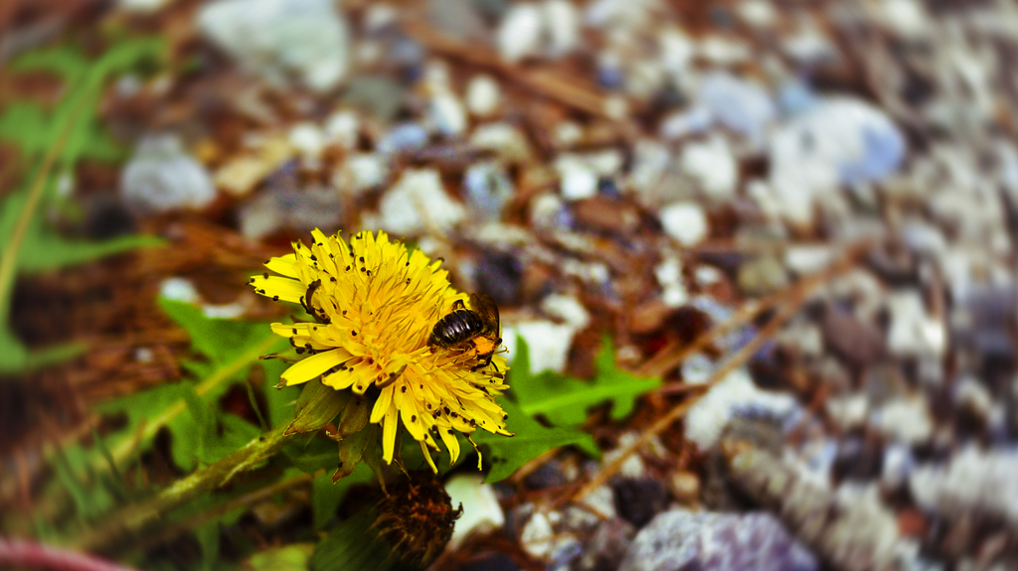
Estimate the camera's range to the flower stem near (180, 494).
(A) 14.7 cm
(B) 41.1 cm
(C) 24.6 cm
(A)

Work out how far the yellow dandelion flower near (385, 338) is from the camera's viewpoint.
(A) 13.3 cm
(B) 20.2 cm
(A)

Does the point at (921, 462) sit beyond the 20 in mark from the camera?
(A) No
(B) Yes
(A)

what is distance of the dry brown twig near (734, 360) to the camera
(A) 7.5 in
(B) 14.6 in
(A)

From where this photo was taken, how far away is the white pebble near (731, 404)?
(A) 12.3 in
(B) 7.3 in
(B)

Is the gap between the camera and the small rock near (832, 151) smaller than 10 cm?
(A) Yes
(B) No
(B)

